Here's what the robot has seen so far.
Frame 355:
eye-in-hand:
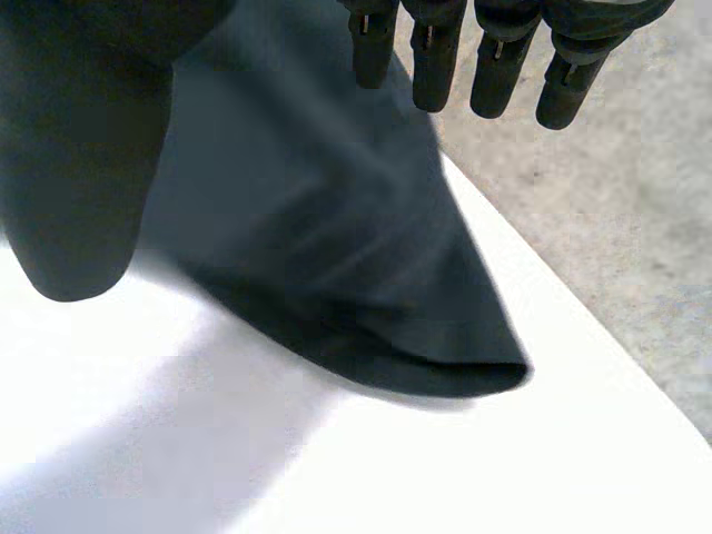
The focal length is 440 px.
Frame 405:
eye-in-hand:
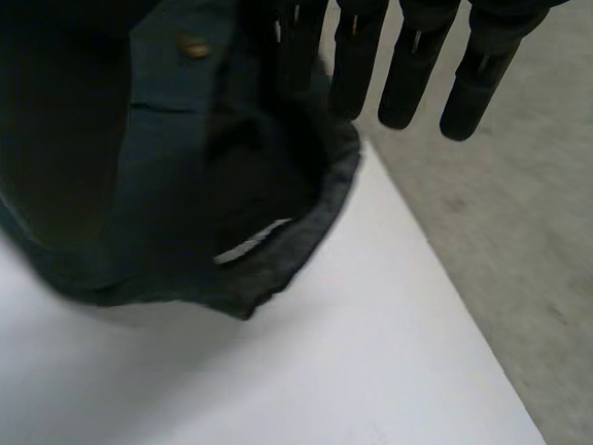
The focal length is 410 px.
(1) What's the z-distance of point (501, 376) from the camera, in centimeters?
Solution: about 60.2 centimetres
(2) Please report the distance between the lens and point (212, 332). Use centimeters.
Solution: about 27.0 centimetres
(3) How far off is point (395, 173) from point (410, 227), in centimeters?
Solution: about 11.1 centimetres
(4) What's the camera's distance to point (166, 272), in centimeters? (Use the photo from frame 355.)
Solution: about 23.3 centimetres
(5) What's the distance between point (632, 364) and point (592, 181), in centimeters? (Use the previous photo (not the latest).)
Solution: about 25.7 centimetres
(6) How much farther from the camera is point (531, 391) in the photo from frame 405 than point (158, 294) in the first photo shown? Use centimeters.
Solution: 37.6 centimetres
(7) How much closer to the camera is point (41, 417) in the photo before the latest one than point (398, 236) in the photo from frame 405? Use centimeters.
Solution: 43.4 centimetres
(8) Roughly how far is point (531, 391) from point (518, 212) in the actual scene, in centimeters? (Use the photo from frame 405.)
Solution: about 26.5 centimetres
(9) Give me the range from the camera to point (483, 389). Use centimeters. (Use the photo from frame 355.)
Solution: about 33.3 centimetres
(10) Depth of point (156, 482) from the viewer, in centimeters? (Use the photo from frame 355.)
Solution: about 16.8 centimetres
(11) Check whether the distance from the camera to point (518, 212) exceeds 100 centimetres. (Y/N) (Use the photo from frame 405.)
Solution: N
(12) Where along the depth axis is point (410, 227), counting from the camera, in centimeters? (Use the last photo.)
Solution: about 65.6 centimetres
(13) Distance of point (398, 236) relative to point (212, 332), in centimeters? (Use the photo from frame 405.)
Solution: about 38.7 centimetres
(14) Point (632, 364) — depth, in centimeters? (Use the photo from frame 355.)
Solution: about 59.7 centimetres
